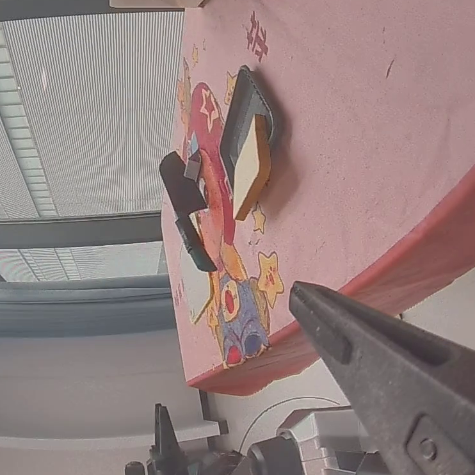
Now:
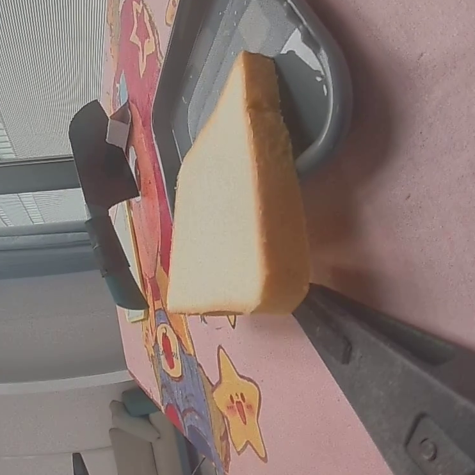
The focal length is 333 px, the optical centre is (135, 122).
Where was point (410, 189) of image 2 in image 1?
[294, 142]
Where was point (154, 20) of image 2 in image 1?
[218, 101]
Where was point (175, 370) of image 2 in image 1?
[234, 312]
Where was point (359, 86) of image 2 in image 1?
[283, 120]
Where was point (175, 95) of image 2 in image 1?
[230, 136]
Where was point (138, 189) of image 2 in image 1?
[206, 203]
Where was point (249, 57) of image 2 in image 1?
[256, 115]
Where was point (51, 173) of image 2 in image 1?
[107, 229]
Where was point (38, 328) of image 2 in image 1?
[79, 387]
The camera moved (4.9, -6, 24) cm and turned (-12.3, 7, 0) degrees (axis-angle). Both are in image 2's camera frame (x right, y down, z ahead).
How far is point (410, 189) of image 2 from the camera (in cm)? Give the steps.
In image 1: (294, 142)
Lens distortion: too large to triangulate
Estimated depth ≈ 6.0 cm
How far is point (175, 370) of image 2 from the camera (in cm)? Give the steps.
In image 1: (234, 312)
Lens distortion: too large to triangulate
Estimated depth ≈ 27.9 cm
